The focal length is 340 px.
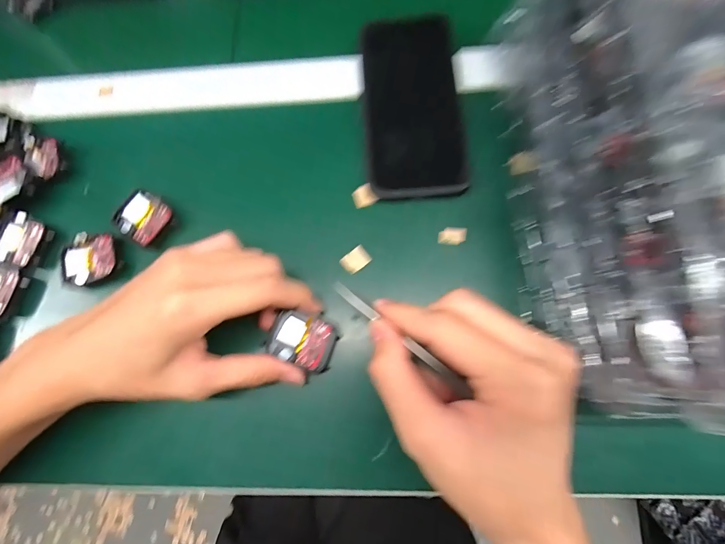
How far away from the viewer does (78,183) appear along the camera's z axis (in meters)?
0.277

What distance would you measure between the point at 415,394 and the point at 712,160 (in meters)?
0.162

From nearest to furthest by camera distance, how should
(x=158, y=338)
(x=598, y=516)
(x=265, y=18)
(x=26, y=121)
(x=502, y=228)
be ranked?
(x=158, y=338) < (x=502, y=228) < (x=26, y=121) < (x=265, y=18) < (x=598, y=516)

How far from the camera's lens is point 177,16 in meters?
0.604

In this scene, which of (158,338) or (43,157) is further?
(43,157)

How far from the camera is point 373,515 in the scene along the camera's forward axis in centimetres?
29.6

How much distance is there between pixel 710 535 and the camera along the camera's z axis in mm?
727

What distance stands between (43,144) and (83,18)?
1.383 ft

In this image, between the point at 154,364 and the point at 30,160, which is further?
the point at 30,160

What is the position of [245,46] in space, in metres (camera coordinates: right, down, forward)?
(-0.237, -0.459, 0.679)

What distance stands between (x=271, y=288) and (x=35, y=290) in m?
0.207

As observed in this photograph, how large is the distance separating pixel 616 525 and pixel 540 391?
3.276ft

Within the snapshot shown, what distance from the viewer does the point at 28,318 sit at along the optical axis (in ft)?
0.824

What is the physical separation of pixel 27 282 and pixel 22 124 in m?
0.147

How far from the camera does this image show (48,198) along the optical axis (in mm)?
266

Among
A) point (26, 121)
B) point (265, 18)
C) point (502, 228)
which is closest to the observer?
point (502, 228)

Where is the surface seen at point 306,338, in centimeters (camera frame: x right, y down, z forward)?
(-3.8, 4.6, 22.9)

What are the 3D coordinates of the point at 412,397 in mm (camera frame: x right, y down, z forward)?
(25, 62, 165)

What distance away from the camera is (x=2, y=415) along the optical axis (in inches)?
7.10

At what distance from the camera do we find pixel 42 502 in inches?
34.71

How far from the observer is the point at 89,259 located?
0.251m

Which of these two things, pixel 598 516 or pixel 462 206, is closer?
pixel 462 206

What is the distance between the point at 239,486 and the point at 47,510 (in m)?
1.125
